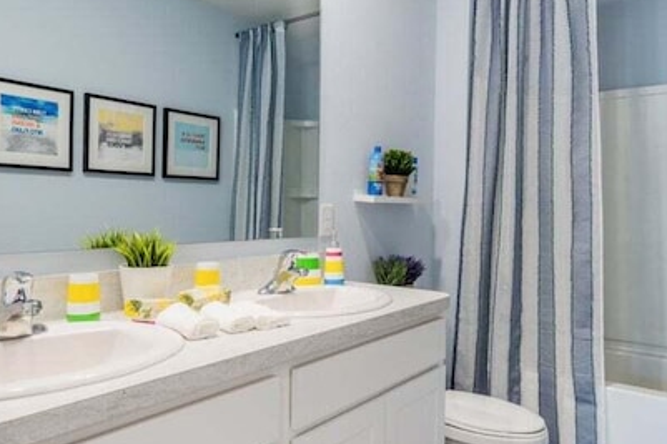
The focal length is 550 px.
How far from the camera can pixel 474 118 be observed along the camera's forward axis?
2.61 meters

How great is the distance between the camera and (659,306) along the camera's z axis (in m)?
2.91

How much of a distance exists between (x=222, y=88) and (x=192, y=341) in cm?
84

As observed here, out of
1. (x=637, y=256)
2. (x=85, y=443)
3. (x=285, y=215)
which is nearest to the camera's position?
(x=85, y=443)

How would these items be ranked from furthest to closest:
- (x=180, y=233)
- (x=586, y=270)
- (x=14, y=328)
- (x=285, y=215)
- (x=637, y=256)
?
(x=637, y=256)
(x=586, y=270)
(x=285, y=215)
(x=180, y=233)
(x=14, y=328)

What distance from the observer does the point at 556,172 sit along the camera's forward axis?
2.41 meters

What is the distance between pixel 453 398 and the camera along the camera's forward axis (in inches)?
85.7

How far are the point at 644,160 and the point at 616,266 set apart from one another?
600 mm

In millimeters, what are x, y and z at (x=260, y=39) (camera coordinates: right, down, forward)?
(-235, -589, 1757)

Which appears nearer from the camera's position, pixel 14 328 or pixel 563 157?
pixel 14 328

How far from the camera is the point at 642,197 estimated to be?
2943mm

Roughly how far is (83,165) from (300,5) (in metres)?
0.96

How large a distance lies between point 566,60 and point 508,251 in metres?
0.88

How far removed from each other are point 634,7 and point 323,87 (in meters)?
2.06

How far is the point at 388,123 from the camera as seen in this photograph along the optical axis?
233 cm

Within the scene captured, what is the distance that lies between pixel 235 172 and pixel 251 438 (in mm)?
856

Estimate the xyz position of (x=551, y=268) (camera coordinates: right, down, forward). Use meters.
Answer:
(0.96, 0.20, 2.41)

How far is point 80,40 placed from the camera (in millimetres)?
1309

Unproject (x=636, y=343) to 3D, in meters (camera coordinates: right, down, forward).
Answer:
(1.62, 0.65, 2.94)

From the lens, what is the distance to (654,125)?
2.89 m

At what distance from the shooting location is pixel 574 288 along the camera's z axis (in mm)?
2361

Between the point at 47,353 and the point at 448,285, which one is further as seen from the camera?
the point at 448,285
